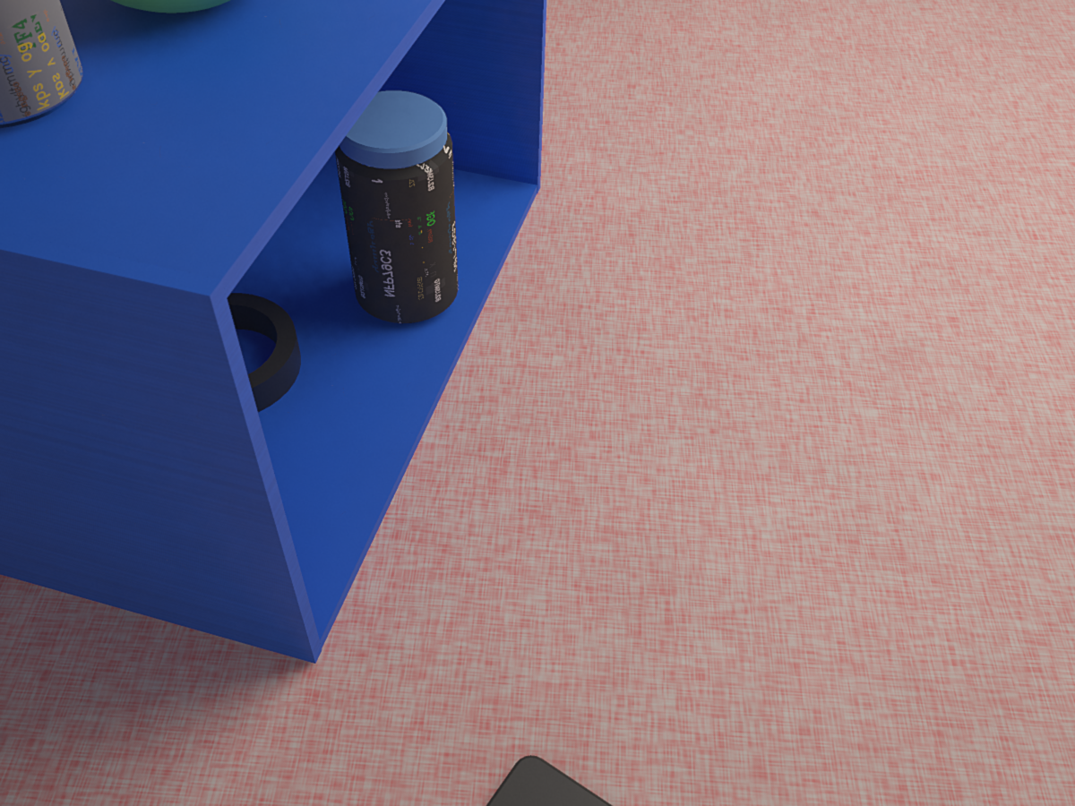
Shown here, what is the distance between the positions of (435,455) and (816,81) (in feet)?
1.936

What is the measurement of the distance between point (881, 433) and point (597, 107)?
437mm

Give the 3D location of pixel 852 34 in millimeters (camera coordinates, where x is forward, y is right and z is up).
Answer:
(1058, 330, 386)

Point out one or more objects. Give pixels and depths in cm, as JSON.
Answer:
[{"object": "jar", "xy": [399, 208], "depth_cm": 65.2}]

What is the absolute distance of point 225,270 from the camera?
370 mm

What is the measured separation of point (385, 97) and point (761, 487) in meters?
0.355

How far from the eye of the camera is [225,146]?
42.2 cm

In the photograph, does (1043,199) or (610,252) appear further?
(1043,199)

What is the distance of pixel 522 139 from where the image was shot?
32.43 inches

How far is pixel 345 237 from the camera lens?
800 millimetres

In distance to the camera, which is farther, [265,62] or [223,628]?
[223,628]

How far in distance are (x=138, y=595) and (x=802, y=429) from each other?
1.419 ft

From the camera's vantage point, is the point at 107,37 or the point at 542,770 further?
the point at 542,770

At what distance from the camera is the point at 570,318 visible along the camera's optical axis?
758 millimetres

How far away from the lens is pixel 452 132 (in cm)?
83.8

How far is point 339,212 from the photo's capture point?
82.1 centimetres

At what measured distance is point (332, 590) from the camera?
58.6 centimetres

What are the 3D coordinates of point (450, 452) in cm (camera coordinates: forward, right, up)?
(66.8, -5.8, -3.3)
